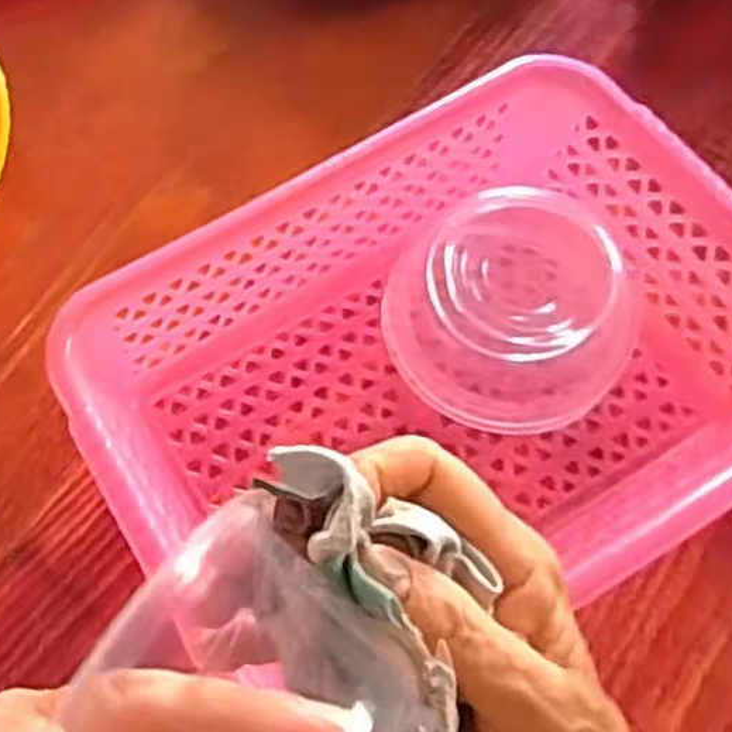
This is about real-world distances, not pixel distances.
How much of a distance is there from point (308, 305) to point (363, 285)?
32 mm

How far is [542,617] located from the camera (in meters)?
0.273

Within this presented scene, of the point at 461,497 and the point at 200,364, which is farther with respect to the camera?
the point at 200,364

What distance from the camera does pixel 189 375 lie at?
0.481 m

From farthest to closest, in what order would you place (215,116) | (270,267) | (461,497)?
(215,116) > (270,267) > (461,497)

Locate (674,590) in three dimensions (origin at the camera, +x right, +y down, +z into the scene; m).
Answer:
(0.133, 0.099, 0.476)

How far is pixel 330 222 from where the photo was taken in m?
0.473

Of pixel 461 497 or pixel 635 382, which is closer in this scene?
pixel 461 497

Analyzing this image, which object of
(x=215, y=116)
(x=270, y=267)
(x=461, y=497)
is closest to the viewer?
(x=461, y=497)

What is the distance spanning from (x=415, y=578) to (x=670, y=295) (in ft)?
0.977

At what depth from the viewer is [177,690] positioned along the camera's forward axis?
0.205m

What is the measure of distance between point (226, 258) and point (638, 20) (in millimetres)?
325

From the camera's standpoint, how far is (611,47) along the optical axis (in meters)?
0.597

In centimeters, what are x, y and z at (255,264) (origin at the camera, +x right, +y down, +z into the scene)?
(-5.5, -5.0, 45.8)

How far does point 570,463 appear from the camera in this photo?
489 millimetres

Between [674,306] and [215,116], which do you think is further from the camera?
[215,116]

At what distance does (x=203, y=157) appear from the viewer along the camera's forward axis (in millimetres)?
545

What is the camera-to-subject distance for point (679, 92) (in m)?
0.589

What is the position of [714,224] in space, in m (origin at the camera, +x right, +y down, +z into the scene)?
(0.153, -0.066, 0.470)

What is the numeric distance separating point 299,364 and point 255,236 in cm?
7.6

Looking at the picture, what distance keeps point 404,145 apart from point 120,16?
0.239 m

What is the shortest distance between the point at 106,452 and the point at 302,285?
15.5 cm

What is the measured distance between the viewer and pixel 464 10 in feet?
1.950
